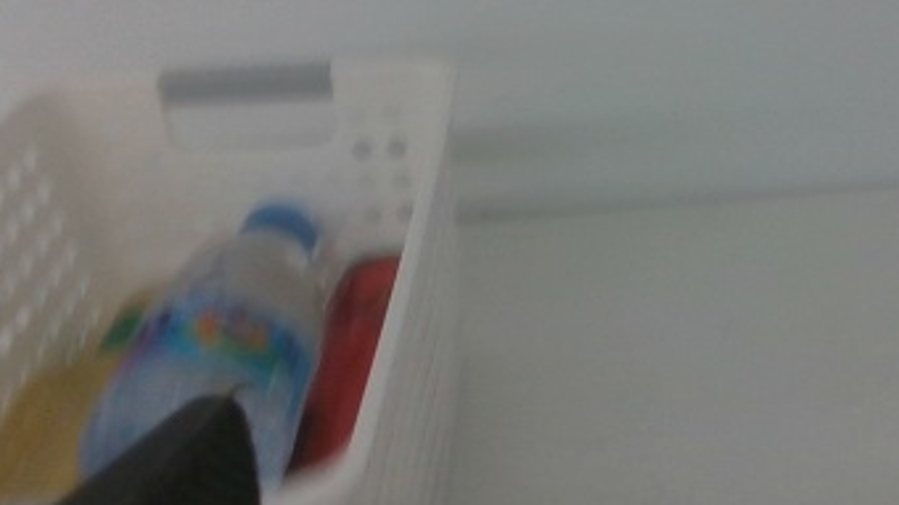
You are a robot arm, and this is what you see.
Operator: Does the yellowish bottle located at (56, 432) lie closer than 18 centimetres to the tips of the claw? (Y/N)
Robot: N
